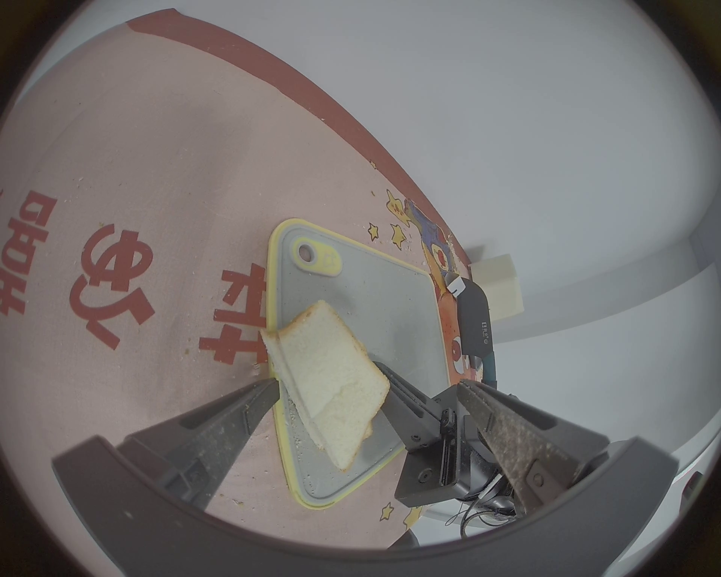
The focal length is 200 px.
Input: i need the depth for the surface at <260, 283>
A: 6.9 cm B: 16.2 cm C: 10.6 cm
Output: C
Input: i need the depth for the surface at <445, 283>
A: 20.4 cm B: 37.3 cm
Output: B
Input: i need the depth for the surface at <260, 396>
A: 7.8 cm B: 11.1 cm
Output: A
